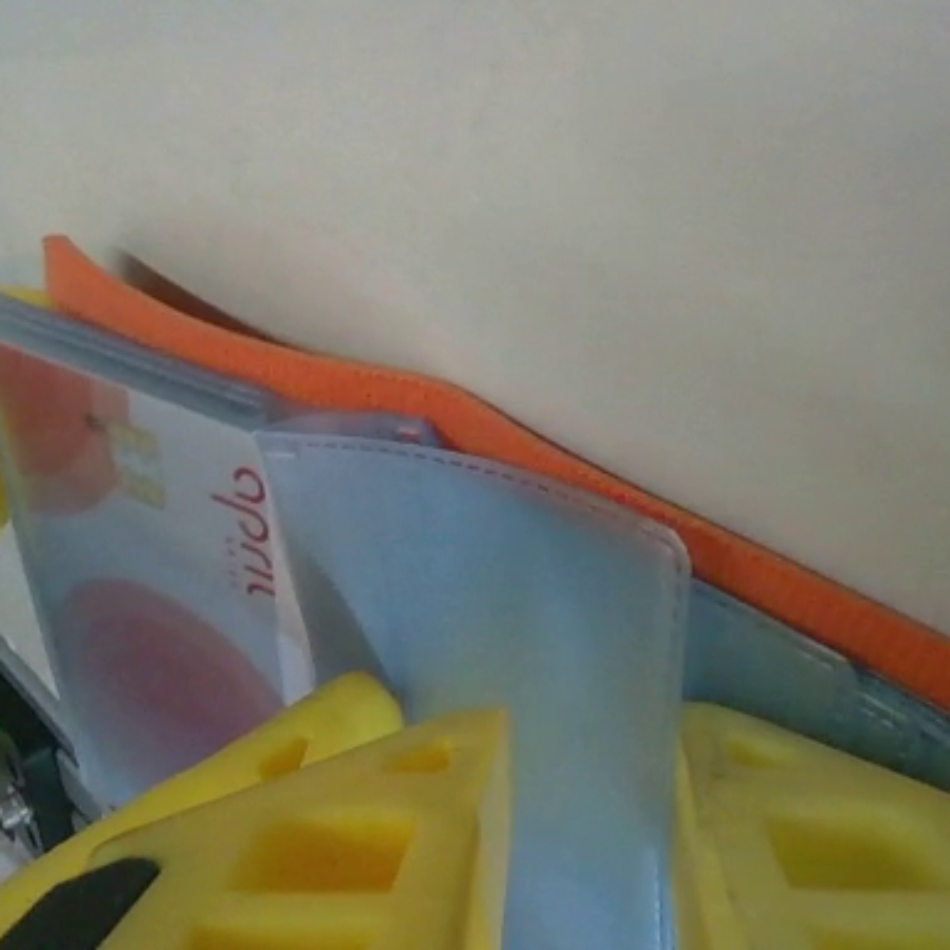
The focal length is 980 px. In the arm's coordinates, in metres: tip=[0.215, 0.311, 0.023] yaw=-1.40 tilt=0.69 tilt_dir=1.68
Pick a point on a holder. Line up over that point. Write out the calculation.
Holder: pixel (876, 653)
Where the gripper would land: (604, 737)
Gap right in the picture ≈ 0.022 m
Gap up in the picture ≈ 0.018 m
Picture right, in the arm's axes = (cos(yaw), sin(yaw)) = (cos(-1.40), sin(-1.40)) = (0.170, -0.985)
Picture up, in the arm's axes = (-sin(yaw), cos(yaw)) = (0.985, 0.170)
Move = gap right · picture right + gap up · picture up = 0.022 · (0.170, -0.985) + 0.018 · (0.985, 0.170) = (0.021, -0.019) m
New position = tip + move = (0.215, 0.311) + (0.021, -0.019) = (0.236, 0.292) m
Distance to move = √(0.021² + (-0.019)²) = 0.028 m
Lined up before the move (within 0.02 m)? 0.028 ≥ 0.02, so no
